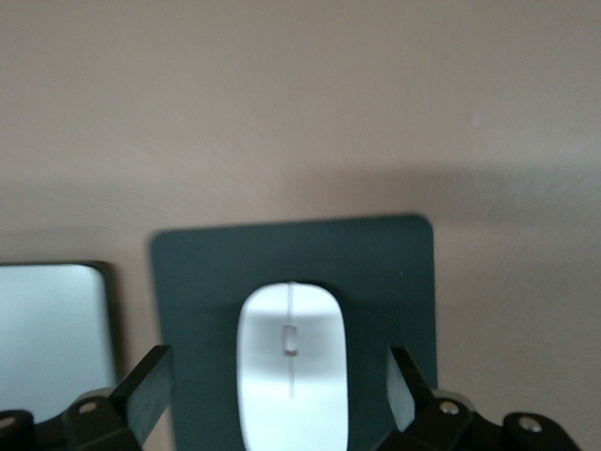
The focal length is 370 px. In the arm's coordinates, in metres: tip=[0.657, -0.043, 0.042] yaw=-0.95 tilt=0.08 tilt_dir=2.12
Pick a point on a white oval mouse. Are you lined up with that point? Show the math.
White oval mouse: at (290, 375)
Where the gripper would land: (288, 340)
Error right in the image: about 0.000 m
Error up in the image: about -0.019 m
Image right, in the arm's axes = (cos(yaw), sin(yaw)) = (cos(-0.95), sin(-0.95)) = (0.582, -0.813)
Image up, in the arm's axes = (-sin(yaw), cos(yaw)) = (0.813, 0.582)
Move = error right * image right + error up * image up = 0.000 * (0.582, -0.813) + (-0.019) * (0.813, 0.582) = (-0.015, -0.011) m
Target = tip + move = (0.657, -0.043) + (-0.015, -0.011) = (0.642, -0.054) m
Length of the move = sqrt((-0.015)^2 + (-0.011)^2) = 0.019 m
Lined up (within 0.02 m)? 0.019 < 0.02, so yes
